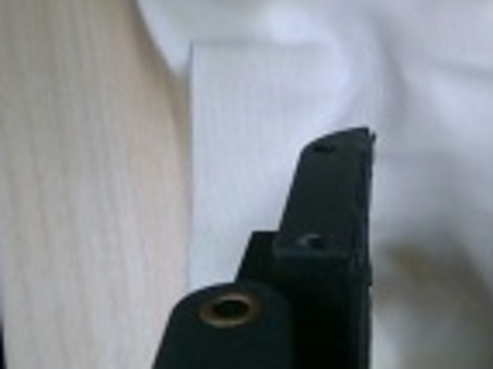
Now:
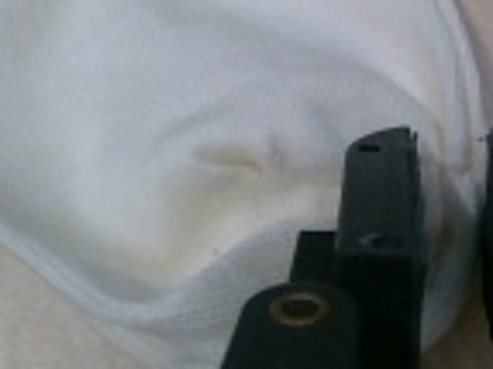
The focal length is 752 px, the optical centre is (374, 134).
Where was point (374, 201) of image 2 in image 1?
on the gripper
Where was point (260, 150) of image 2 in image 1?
out of view
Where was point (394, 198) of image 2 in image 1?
on the gripper
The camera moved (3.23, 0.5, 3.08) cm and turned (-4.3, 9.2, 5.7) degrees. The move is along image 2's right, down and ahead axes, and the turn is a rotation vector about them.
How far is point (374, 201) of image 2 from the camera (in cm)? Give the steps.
Match in image 1: it moves with the camera, so can't triangulate
Depth by eye ~ 7.7 cm
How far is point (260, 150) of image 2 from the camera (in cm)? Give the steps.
Match in image 1: out of view, so can't triangulate
Depth by eye ~ 9.2 cm
